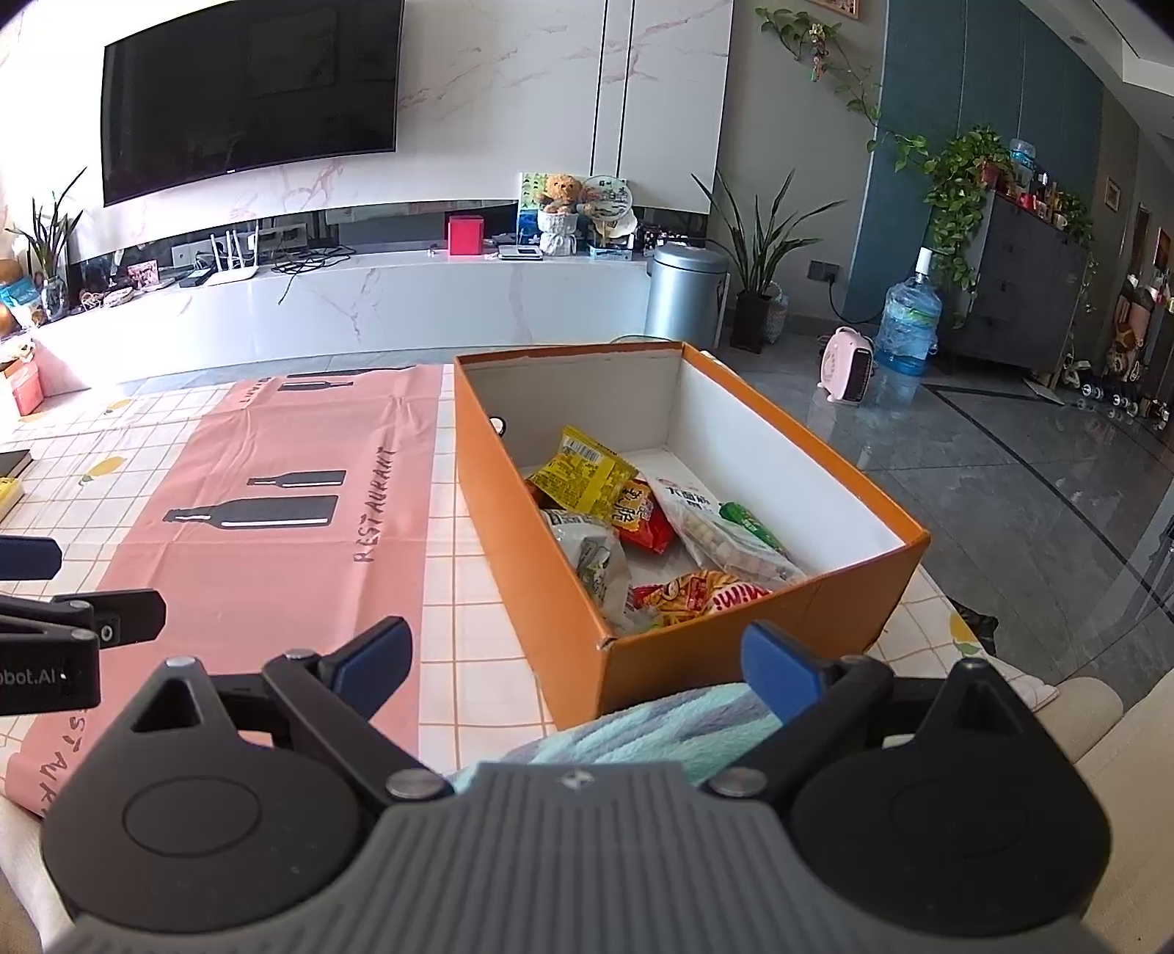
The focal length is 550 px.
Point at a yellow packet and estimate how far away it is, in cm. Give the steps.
Position in the image: (585, 478)
Endpoints: (554, 458), (616, 498)
Size in the image = sqrt((616 - 554)^2 + (498 - 458)^2) = 74 px
Real size ≈ 5.4 cm
Distance = focal length * real size / size in the image = 550 * 5.4 / 74 = 40.1 cm
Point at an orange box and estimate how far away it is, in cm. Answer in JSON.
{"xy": [666, 405], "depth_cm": 51.5}
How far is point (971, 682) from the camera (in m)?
0.072
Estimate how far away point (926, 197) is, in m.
1.891
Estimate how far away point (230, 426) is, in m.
0.523
